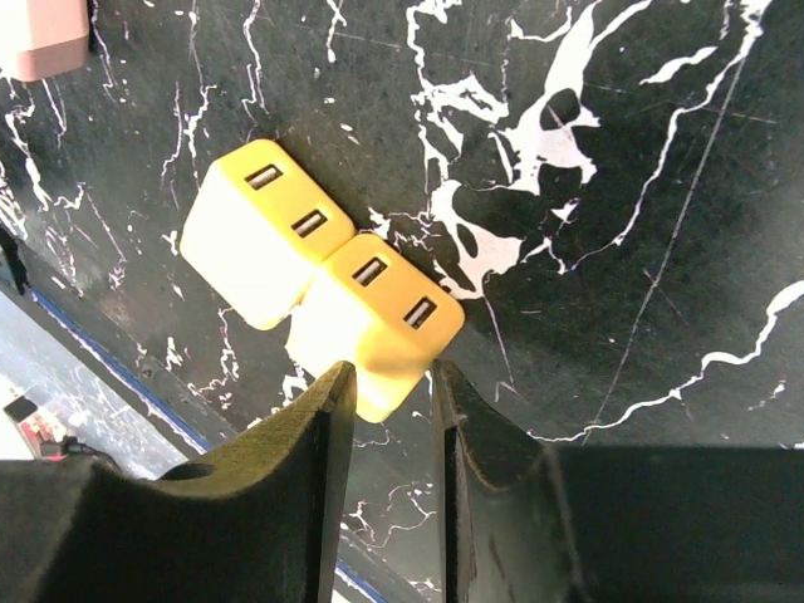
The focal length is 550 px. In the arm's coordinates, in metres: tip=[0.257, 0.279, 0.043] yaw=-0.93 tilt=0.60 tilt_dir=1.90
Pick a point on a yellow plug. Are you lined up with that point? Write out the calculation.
Yellow plug: pixel (376, 317)
Going straight down, the gripper lands at: (394, 367)
Offset right in the picture ≈ -0.006 m
Offset up in the picture ≈ 0.015 m
Picture right, in the arm's axes = (cos(yaw), sin(yaw)) = (cos(-0.93), sin(-0.93)) = (0.598, -0.802)
Picture up, in the arm's axes = (-sin(yaw), cos(yaw)) = (0.802, 0.598)
Move = offset right · picture right + offset up · picture up = -0.006 · (0.598, -0.802) + 0.015 · (0.802, 0.598) = (0.008, 0.014) m
New position = tip + move = (0.257, 0.279) + (0.008, 0.014) = (0.265, 0.293) m
Distance to move = √(0.008² + 0.014²) = 0.016 m
Lined up (within 0.02 m)? 0.016 < 0.02, so yes
